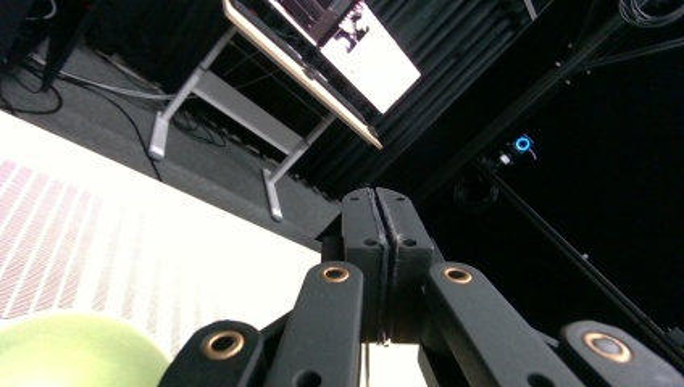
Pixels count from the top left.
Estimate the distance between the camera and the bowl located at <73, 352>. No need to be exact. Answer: 213 mm
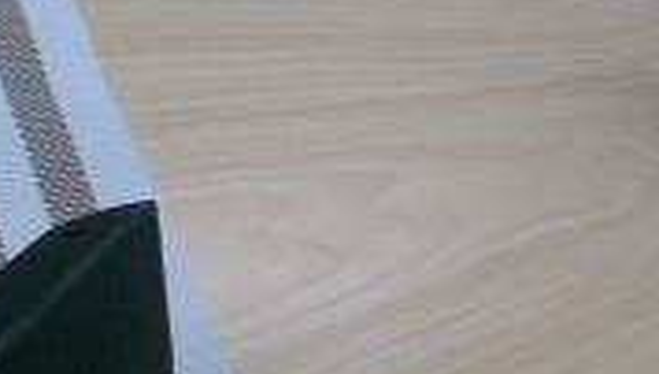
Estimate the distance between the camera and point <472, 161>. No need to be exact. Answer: 268 mm
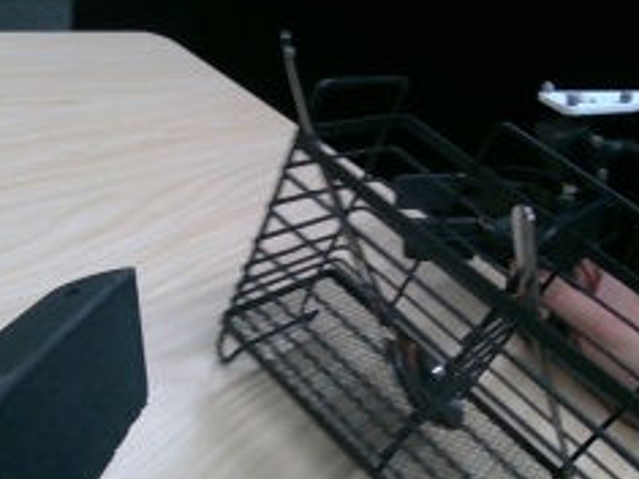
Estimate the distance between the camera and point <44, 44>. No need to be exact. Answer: 512 mm
